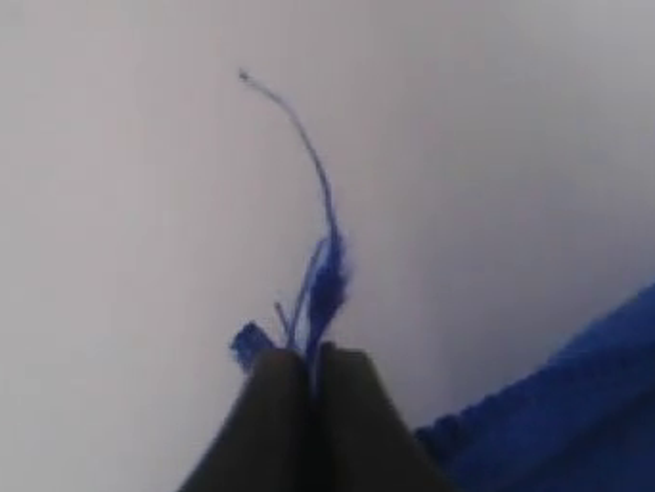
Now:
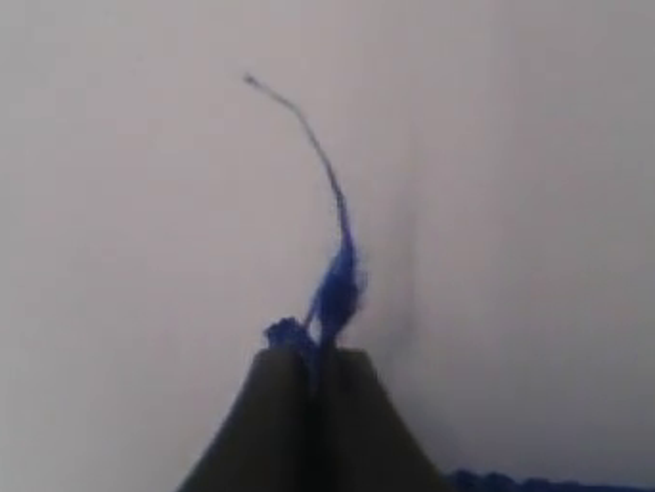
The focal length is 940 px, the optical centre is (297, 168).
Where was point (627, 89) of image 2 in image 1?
[88, 33]
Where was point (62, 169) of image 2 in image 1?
out of view
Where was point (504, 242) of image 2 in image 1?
[43, 117]
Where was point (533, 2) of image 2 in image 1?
[35, 3]
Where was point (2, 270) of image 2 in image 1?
out of view
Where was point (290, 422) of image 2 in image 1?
on the gripper
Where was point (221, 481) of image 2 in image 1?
on the gripper
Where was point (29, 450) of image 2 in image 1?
out of view
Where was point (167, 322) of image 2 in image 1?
out of view
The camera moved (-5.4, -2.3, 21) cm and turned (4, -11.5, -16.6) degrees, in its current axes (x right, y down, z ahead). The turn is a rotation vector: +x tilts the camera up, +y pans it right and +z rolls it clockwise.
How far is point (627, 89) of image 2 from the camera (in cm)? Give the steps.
Match in image 1: (88, 33)
Lens distortion: small
Corrected for the turn = (88, 33) rotated by (-4, 11.5, 16.6) degrees = (315, 75)
Shift in x = 315 − 627 = -312 px
Pixels from centre = 315 − 297 = 18 px
Depth = (focal length × move right − pixels from centre × move ahead) ÷ shift = (940 × (-5.4) − 18 × 21) ÷ (-312) = (-5076 − 378) ÷ (-312) = -5454 ÷ (-312) = 17.5 cm
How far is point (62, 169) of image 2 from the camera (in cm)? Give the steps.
Match in image 1: out of view, so can't triangulate
Estimated depth ≈ 16.3 cm
